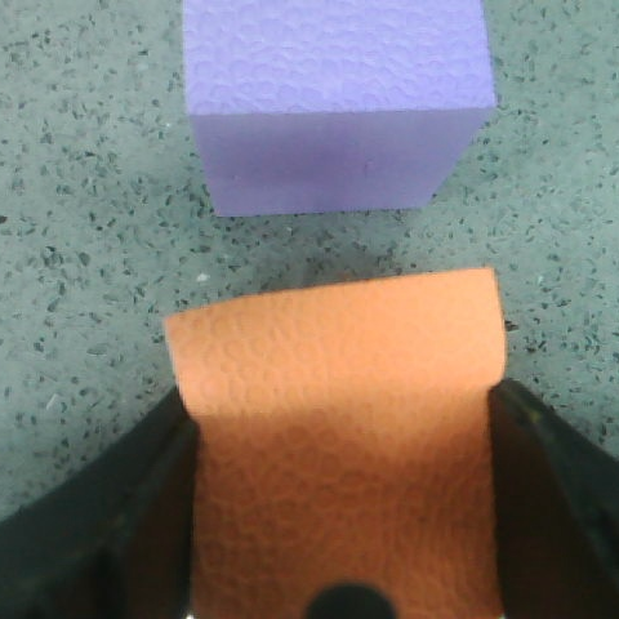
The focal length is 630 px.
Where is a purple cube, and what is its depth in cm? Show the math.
Pixel: (342, 103)
Opposite edges: (187, 107), (493, 107)
Apparent size = 493 - 187 = 306 px
Real size ≈ 5.8 cm
Distance = focal length · real size / apparent size = 630 · 5.8 / 306 = 11.9 cm
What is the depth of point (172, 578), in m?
0.091
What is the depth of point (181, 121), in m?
0.179
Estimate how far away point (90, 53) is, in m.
0.181
